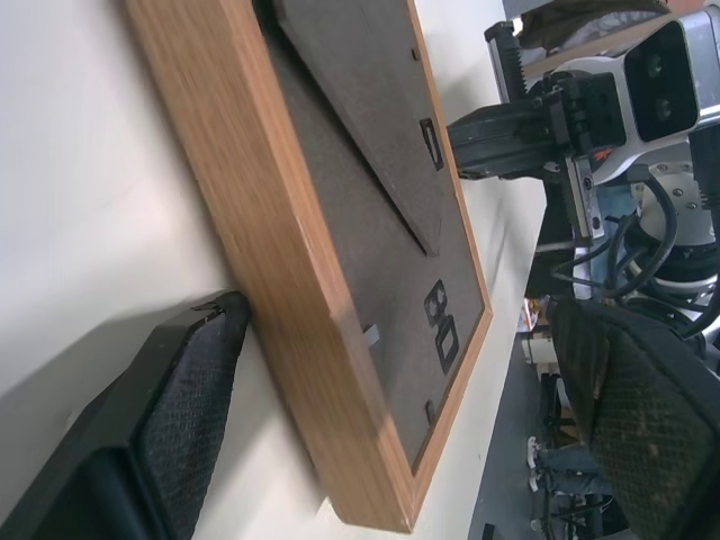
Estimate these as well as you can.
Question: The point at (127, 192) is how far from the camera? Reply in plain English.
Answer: 8.7 cm from the camera.

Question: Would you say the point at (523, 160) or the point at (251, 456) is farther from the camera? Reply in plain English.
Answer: Probably the point at (523, 160).

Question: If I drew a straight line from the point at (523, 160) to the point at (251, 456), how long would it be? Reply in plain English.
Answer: 18.8 cm

